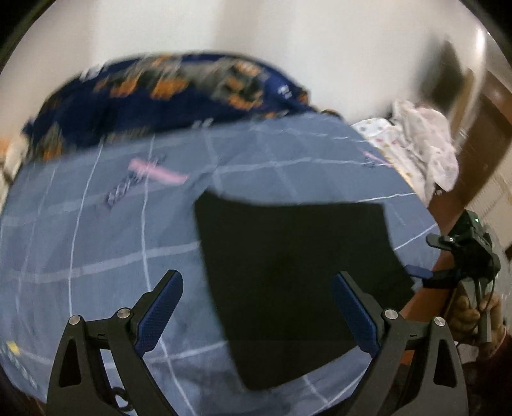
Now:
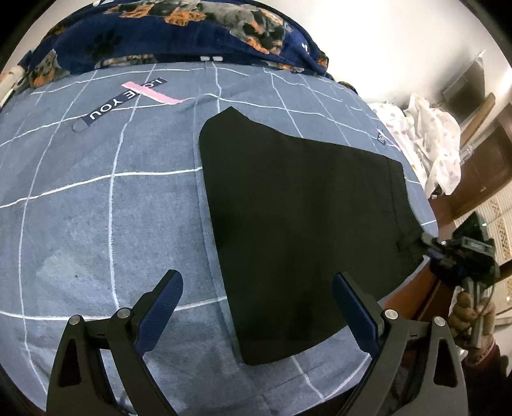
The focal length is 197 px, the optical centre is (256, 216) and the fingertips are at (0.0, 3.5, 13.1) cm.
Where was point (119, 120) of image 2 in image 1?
[137, 201]
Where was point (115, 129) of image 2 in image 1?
[135, 210]
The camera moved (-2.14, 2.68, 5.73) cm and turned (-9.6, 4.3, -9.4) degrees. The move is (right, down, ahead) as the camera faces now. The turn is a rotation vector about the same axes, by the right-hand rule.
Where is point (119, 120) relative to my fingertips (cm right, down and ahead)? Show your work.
In image 1: (137, 201)
Lens distortion: too large to triangulate
Estimated depth ≈ 18.0 cm
Right of the camera ≈ -17.1 cm
Down from the camera ≈ -12.0 cm
Offset = (right, down, depth) − fingertips = (-17.1, -12.0, 18.0) − (0.0, 3.5, 13.1) = (-17.1, -15.5, 4.9) cm
Between the fingers? no
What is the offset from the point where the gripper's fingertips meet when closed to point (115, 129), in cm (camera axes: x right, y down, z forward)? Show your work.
In image 1: (135, 210)
Lens distortion: too large to triangulate
Estimated depth ≈ 17.3 cm
Right of the camera ≈ -16.8 cm
Down from the camera ≈ -10.3 cm
Offset = (right, down, depth) − fingertips = (-16.8, -10.3, 17.3) − (0.0, 3.5, 13.1) = (-16.8, -13.8, 4.2) cm
Between the fingers? no
